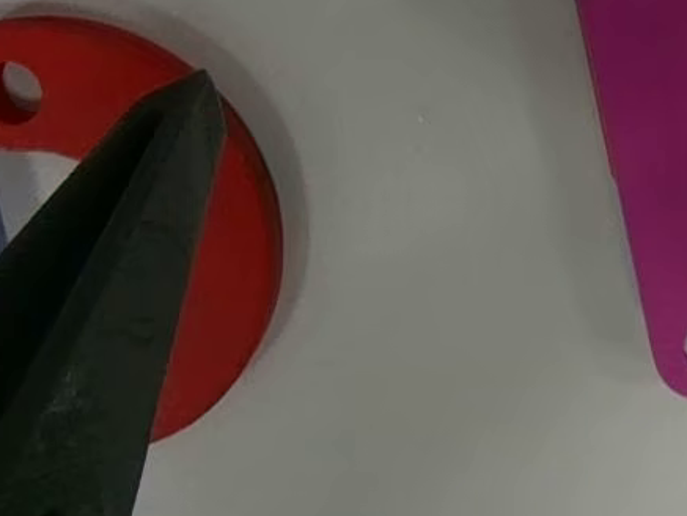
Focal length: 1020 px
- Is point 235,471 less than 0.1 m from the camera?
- no
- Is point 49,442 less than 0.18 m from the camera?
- yes
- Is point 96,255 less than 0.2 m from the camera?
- yes
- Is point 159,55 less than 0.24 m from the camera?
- yes
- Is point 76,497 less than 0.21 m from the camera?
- yes
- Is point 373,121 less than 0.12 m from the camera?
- no
